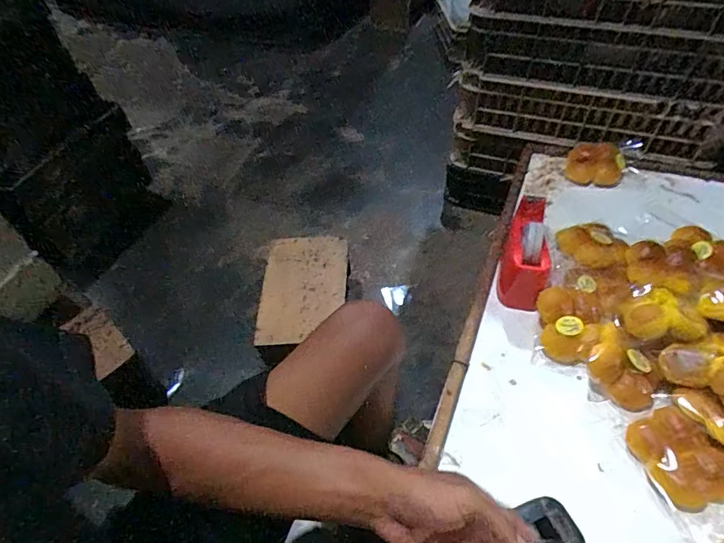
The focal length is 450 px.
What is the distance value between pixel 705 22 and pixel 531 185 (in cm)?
39.6

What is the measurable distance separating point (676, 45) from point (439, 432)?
2.723 ft

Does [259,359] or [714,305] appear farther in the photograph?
[259,359]

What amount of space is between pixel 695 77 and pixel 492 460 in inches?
32.21

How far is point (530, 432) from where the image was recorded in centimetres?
65.0

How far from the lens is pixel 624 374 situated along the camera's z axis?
65.6 cm

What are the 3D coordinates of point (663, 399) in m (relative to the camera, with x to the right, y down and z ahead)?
(0.422, 0.179, 0.632)

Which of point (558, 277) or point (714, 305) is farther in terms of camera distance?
point (558, 277)

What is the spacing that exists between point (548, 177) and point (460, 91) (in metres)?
0.29

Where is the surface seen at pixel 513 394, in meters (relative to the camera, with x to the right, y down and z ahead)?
(0.232, 0.188, 0.691)

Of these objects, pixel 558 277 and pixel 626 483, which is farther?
pixel 558 277

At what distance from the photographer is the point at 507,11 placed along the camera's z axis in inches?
34.33

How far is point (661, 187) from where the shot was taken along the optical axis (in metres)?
0.93

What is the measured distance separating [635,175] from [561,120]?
0.656 feet

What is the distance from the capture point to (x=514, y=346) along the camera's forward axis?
2.416 feet

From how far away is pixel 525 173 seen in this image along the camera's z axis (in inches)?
39.88

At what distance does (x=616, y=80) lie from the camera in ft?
2.99

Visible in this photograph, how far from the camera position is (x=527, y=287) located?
78.3 centimetres

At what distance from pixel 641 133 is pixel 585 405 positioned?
64.0 centimetres

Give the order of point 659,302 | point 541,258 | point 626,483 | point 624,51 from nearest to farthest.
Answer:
point 626,483
point 659,302
point 541,258
point 624,51

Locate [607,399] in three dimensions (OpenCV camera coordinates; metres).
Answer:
(0.359, 0.188, 0.659)

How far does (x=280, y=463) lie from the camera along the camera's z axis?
397 millimetres

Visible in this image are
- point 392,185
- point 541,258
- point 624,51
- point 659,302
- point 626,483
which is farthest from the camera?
point 392,185
